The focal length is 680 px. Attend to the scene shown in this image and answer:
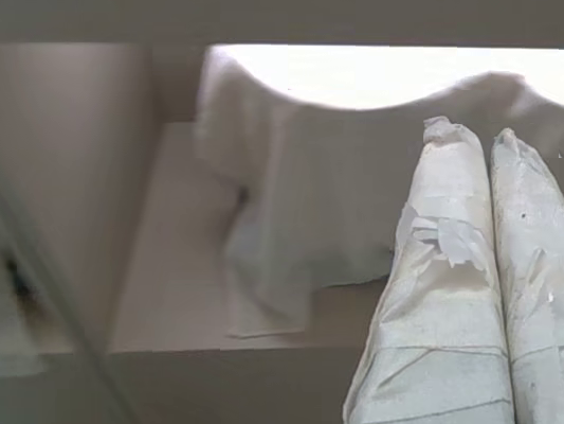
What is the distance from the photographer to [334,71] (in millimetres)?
640

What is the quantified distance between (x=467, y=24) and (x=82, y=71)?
40.7 centimetres

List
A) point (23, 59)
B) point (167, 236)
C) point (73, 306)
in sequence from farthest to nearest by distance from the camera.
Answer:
point (167, 236)
point (73, 306)
point (23, 59)

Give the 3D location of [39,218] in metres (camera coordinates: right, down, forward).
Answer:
(-0.193, 0.005, 0.619)

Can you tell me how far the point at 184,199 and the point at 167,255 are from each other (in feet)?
0.272

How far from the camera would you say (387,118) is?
620 millimetres

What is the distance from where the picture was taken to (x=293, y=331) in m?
0.753

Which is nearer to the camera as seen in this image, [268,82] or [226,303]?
[268,82]

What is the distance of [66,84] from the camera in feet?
2.168

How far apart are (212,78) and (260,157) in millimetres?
89

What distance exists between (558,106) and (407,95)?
0.138 meters

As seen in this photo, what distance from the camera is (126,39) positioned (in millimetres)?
449

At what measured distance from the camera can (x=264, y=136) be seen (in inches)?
26.70

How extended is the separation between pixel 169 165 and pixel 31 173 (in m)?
0.319

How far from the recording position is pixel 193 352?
75.9 centimetres

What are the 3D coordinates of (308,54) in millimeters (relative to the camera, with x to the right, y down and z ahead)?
(27, -148, 650)

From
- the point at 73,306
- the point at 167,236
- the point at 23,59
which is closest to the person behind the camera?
the point at 23,59

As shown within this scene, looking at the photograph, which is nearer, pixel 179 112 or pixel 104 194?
pixel 104 194

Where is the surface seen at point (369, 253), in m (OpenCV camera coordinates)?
(0.095, 0.044, 0.724)

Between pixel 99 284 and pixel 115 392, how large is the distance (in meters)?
0.160

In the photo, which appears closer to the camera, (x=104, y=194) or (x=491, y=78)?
(x=491, y=78)

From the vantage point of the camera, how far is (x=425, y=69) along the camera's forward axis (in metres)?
0.627

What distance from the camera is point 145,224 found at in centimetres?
86.1
